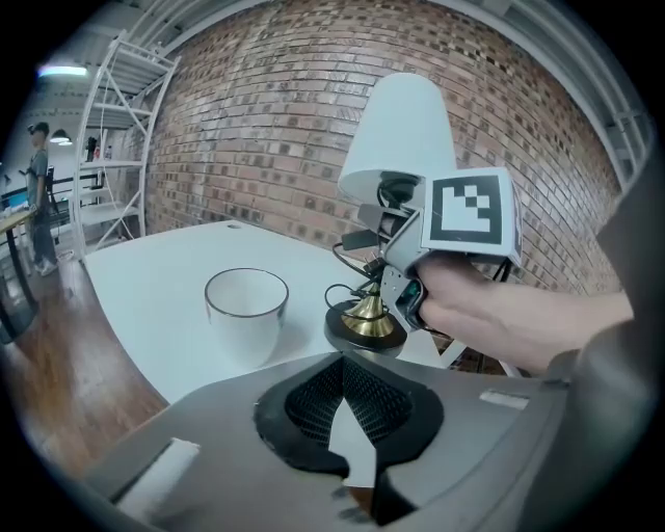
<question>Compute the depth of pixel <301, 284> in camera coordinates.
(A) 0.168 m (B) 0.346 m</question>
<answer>B</answer>
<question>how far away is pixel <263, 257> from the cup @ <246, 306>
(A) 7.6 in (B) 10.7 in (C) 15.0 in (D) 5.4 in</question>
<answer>B</answer>
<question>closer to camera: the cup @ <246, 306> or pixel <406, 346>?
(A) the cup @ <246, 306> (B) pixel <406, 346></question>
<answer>A</answer>
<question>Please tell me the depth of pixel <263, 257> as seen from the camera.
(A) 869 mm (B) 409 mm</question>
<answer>B</answer>
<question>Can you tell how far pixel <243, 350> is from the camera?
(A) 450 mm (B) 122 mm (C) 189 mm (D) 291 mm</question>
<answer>B</answer>
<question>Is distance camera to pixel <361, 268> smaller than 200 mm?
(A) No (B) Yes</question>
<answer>A</answer>
